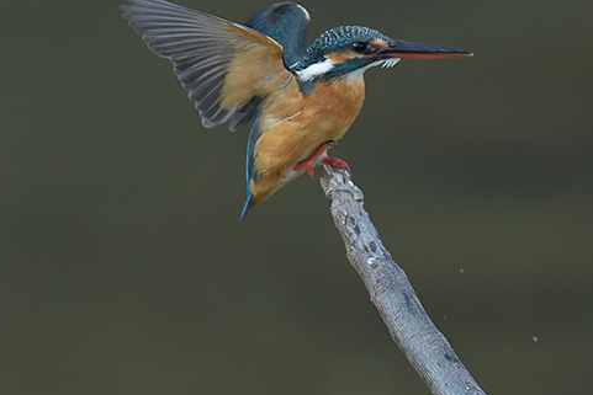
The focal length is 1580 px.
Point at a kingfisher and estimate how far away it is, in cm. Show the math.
Pixel: (271, 79)
Edges: (126, 20), (471, 54)
Size in the image = √((471 − 126)² + (54 − 20)²) = 347 px
Physical size ≈ 14.5 cm
Distance = focal length × physical size ÷ size in the image = 1580 × 14.5 ÷ 347 = 66.0 cm
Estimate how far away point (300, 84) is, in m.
0.658
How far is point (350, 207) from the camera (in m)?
0.643
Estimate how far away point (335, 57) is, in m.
0.642
